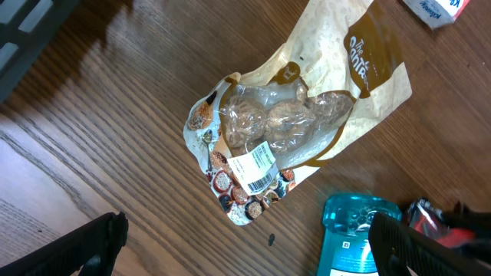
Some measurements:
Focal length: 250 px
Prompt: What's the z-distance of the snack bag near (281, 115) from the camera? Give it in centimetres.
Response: About 20.9 cm.

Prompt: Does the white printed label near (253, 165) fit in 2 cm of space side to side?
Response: No.

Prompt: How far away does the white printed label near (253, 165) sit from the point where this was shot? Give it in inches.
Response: About 8.5 in.

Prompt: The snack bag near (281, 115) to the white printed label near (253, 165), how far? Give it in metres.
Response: About 0.050 m.

